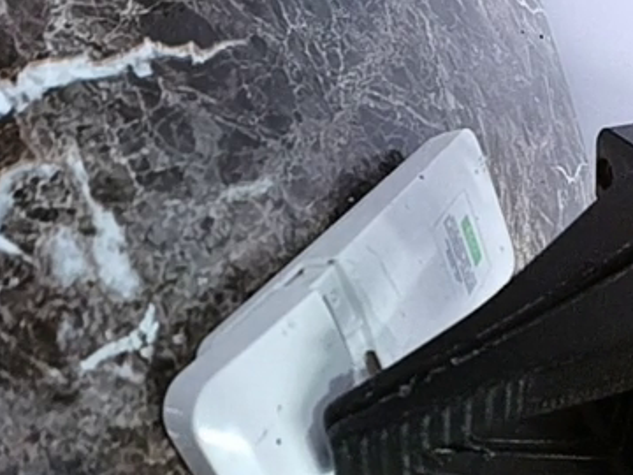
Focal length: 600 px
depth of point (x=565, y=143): 49.8 centimeters
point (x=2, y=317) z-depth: 7.8 centimeters
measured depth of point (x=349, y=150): 17.1 centimeters
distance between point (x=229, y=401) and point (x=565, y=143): 47.9 centimeters
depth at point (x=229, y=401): 9.5 centimeters
